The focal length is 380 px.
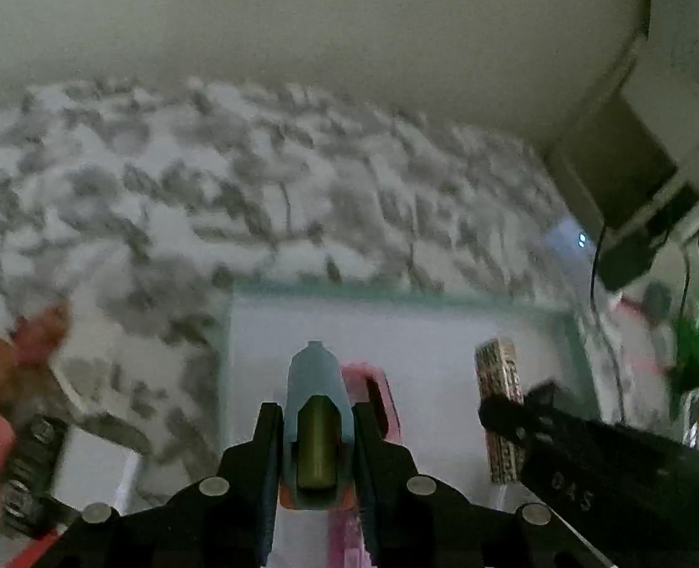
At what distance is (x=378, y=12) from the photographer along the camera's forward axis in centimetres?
37.8

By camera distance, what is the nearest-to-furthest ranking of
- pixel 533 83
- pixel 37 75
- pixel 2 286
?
pixel 2 286
pixel 37 75
pixel 533 83

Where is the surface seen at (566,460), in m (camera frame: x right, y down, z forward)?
(0.079, 0.060, 0.111)

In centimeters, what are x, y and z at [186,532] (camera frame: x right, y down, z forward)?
(-3.0, 4.7, 5.6)

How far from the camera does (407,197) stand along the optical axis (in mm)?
350

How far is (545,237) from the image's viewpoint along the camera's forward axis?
399mm

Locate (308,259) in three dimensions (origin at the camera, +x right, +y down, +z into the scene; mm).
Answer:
(-29, -18, 270)

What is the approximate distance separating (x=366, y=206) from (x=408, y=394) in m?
0.161

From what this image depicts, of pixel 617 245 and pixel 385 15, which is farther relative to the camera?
pixel 385 15

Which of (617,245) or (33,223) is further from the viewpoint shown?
(617,245)

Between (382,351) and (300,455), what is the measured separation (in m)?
0.167

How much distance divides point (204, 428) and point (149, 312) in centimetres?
8.2

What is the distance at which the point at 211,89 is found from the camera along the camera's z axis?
0.358m

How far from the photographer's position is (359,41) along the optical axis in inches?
16.04

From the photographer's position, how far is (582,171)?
1.851 feet

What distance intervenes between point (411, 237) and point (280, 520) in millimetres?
242

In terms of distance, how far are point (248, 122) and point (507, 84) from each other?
388 millimetres

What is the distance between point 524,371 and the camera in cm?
29.0

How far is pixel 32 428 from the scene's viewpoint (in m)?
0.145

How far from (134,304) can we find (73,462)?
0.111m

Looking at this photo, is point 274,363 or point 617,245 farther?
point 617,245

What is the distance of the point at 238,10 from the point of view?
0.343 m

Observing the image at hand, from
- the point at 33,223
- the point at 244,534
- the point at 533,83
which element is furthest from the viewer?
the point at 533,83
